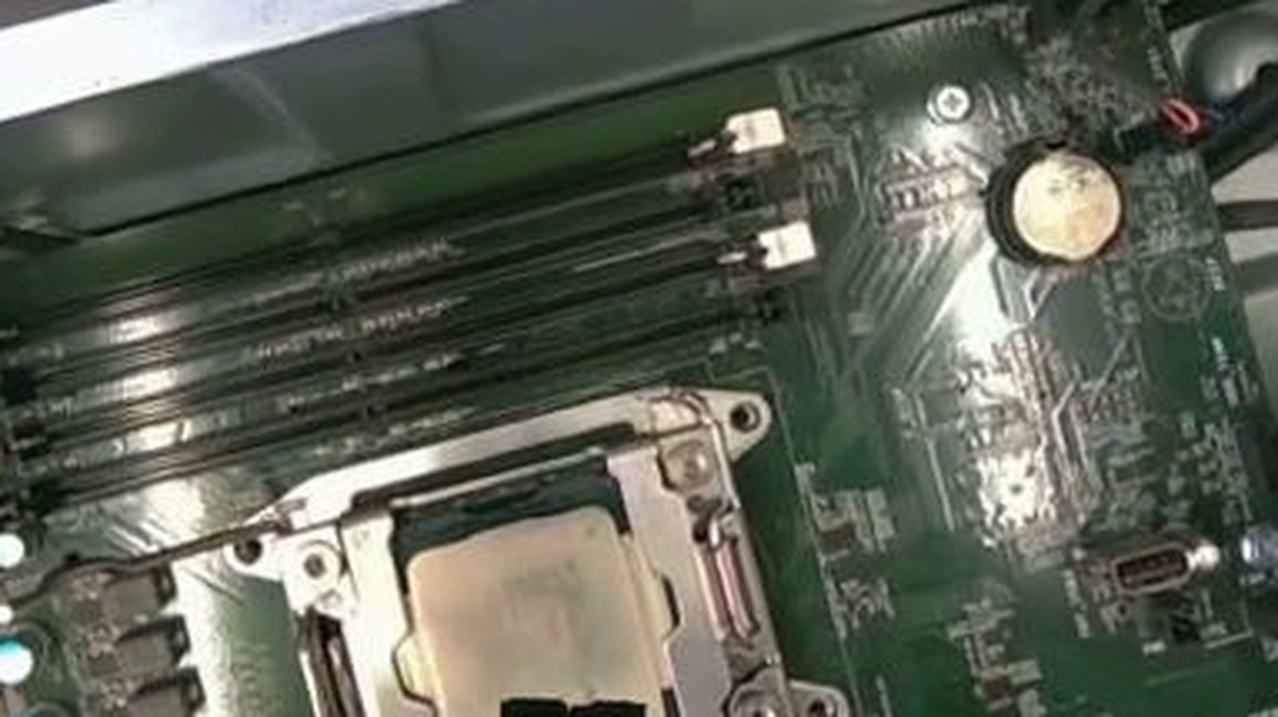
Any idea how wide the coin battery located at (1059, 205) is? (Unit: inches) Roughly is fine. Approx. 1 in.
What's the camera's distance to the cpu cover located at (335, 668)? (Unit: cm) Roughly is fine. Approx. 24 cm.
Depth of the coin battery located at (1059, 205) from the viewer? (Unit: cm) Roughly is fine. Approx. 24 cm.
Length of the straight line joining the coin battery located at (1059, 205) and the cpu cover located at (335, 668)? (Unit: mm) Approx. 156 mm.
